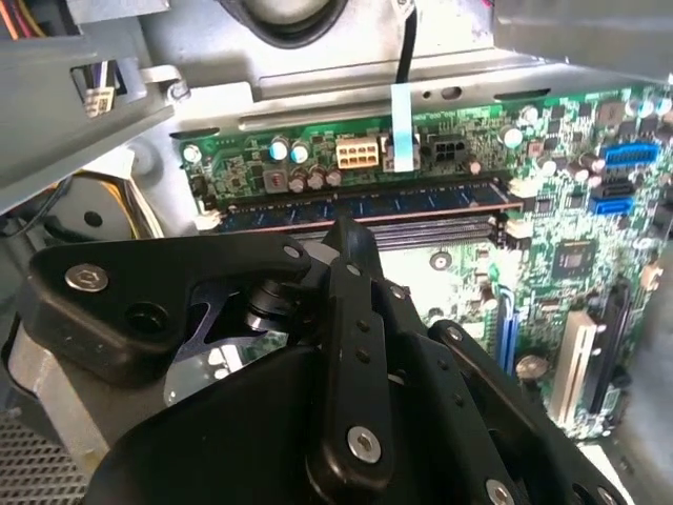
Query: Suppose the planner mirrors the frame horizontally. Which side, right or left, holds the motherboard at (x=529, y=274)?
Result: left
Query: If someone accidentally deleted half the image and the part of the motherboard at (x=529, y=274) vanished, which half went, left or right?
Result: right
